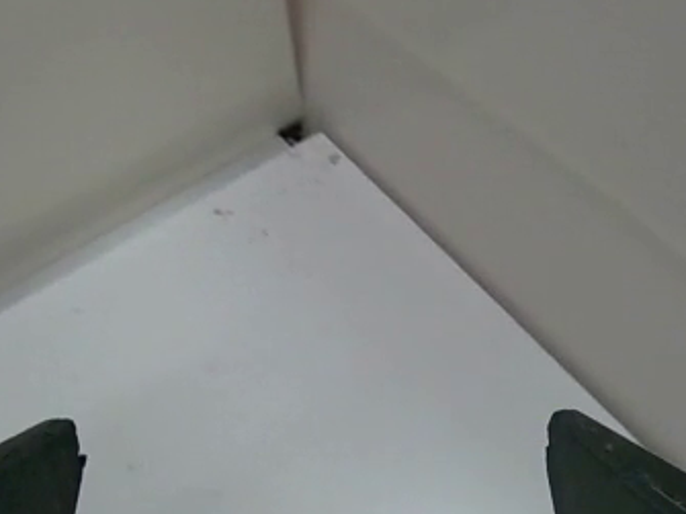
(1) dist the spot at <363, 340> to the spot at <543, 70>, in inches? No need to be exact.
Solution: 9 inches
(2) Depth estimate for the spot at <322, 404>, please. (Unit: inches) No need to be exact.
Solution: 21 inches
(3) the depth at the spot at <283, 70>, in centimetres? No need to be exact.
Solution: 65 centimetres
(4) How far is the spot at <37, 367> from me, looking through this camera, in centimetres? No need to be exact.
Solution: 56 centimetres
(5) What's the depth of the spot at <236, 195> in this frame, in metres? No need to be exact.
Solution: 0.64 metres
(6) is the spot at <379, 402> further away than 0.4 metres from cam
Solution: Yes
